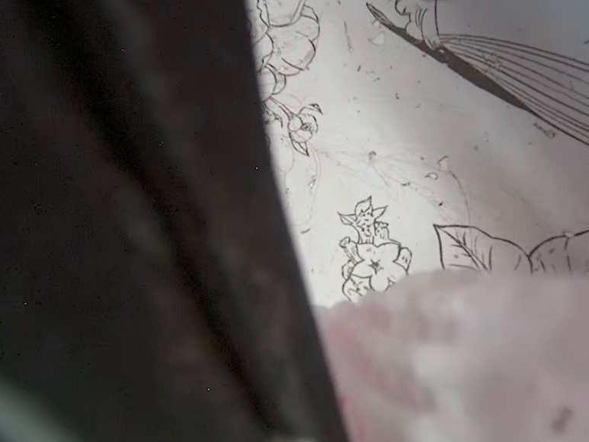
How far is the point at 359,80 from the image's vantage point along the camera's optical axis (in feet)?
0.743

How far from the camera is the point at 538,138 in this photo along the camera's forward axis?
187 millimetres

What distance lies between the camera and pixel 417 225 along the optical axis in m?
0.188

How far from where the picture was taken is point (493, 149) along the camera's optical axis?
19.1 cm

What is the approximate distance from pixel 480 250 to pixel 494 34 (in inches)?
3.83

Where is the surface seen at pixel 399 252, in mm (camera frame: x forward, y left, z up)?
(186, -39, -10)

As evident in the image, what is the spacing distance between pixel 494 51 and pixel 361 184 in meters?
0.081

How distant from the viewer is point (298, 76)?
0.238m

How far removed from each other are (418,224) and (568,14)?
115 millimetres

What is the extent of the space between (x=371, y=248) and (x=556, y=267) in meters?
0.066

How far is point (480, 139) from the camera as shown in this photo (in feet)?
0.641

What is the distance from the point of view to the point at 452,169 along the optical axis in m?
0.194

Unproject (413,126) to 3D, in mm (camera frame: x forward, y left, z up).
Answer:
(207, -50, 37)

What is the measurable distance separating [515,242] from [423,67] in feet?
0.283

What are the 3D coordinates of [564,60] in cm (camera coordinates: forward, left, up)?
(19.8, -11.4, 6.3)

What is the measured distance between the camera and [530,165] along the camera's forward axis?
183 millimetres

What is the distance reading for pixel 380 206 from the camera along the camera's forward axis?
0.196 meters
